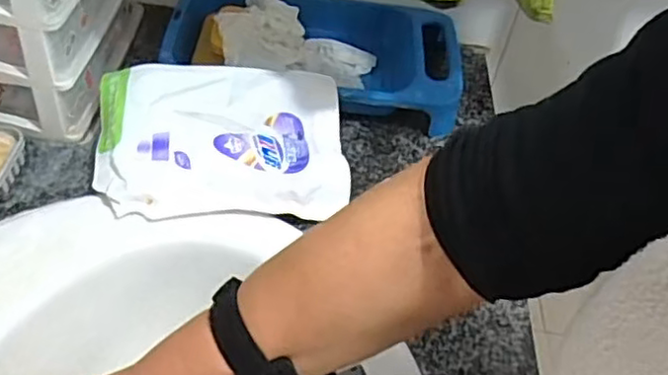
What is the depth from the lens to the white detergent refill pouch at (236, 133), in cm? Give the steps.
Edges: (94, 160), (348, 163)
True size across the line of sight ~ 24.1 cm
Apparent size = sqrt((348 - 94)**2 + (163 - 160)**2) = 254 px
Focal length ~ 650 px
Distance = focal length * true size / apparent size = 650 * 24.1 / 254 = 61.7 cm
